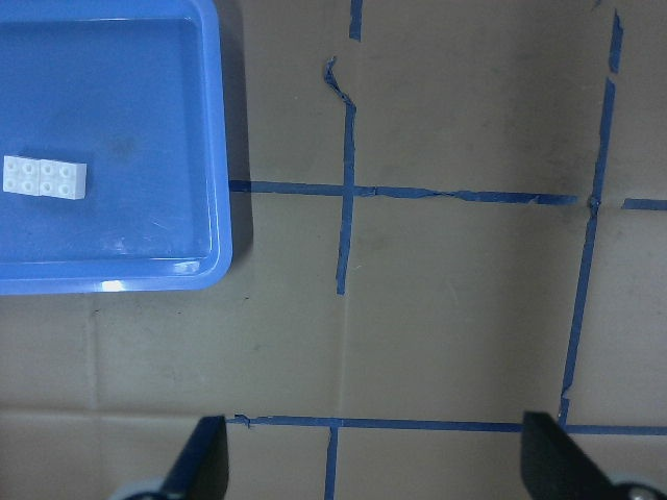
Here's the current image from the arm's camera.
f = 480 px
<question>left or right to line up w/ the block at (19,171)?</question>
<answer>left</answer>
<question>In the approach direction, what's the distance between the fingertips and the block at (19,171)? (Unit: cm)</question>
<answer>27.7 cm</answer>
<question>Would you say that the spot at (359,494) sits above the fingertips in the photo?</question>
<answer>no</answer>
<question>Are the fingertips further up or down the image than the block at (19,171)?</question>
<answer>down</answer>
